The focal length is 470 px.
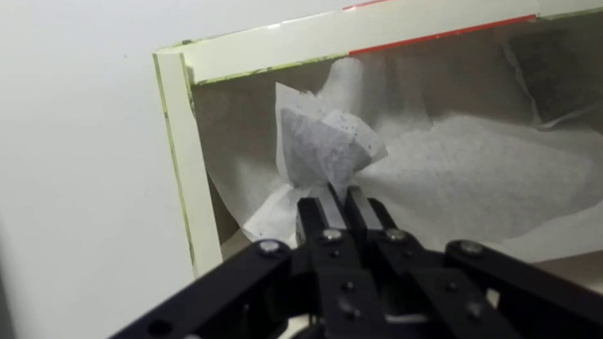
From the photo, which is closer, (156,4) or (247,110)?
(247,110)

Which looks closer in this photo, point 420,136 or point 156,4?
point 420,136

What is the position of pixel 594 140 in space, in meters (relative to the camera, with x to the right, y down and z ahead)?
(0.135, -0.014, 0.232)

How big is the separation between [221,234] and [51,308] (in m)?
0.27

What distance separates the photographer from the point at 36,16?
34.3 cm

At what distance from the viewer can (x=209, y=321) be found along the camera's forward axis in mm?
94

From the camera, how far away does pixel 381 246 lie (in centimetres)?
12.6

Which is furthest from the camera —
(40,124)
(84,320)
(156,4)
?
(84,320)

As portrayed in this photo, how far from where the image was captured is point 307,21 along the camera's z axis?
0.20 m

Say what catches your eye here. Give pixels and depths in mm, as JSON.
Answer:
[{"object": "white paper tea bag", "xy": [324, 145], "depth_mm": 163}]

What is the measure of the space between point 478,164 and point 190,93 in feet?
0.46

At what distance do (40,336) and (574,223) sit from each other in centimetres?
42.5

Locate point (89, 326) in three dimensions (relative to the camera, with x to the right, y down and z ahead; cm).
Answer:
(-18.6, 13.8, 40.1)

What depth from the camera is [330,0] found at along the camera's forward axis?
12.34 inches

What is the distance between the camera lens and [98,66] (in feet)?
1.13

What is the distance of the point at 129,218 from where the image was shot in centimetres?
37.0

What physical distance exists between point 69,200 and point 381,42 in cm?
29.9

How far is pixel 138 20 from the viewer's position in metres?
0.33
